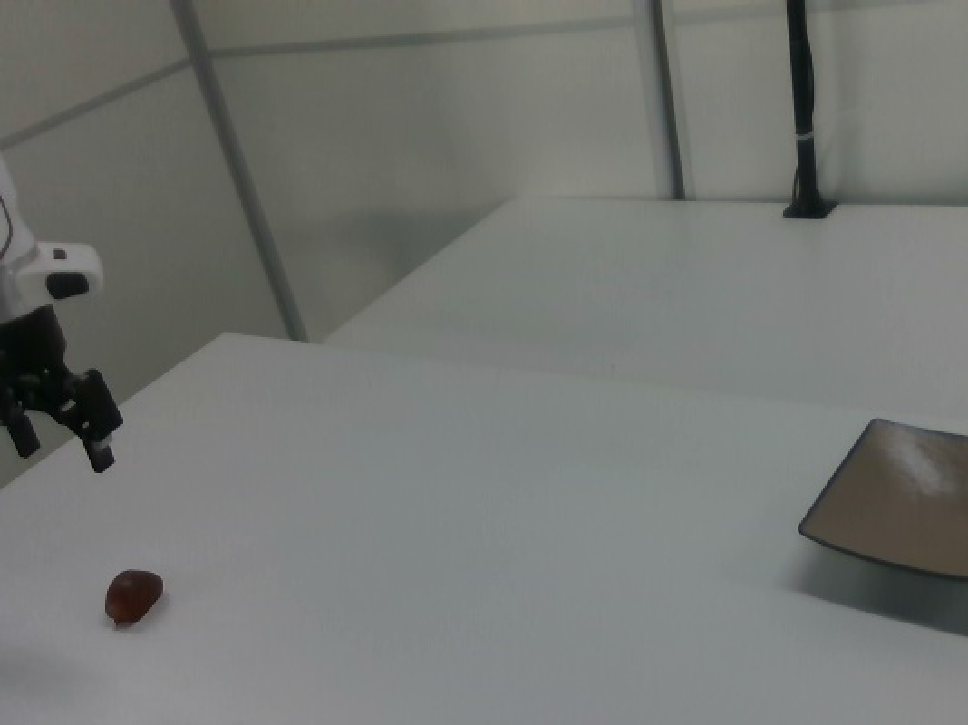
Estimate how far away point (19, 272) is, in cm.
92.0
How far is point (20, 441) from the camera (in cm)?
105.8
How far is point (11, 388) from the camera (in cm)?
99.6
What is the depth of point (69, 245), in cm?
98.0
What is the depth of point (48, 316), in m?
0.97
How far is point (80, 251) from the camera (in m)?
0.97
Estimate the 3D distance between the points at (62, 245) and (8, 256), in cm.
6.9
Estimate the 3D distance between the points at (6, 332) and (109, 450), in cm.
14.5
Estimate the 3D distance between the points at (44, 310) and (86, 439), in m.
0.12
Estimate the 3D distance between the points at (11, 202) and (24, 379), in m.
0.17
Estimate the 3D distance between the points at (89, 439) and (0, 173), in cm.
24.5
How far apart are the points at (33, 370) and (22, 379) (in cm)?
3.8
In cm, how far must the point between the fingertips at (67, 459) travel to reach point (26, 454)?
4.5
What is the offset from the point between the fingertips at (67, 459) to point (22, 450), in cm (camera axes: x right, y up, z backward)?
-4.5, 0.9, -0.2
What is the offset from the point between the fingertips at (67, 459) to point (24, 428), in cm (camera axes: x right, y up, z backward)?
-4.2, 3.0, -0.1
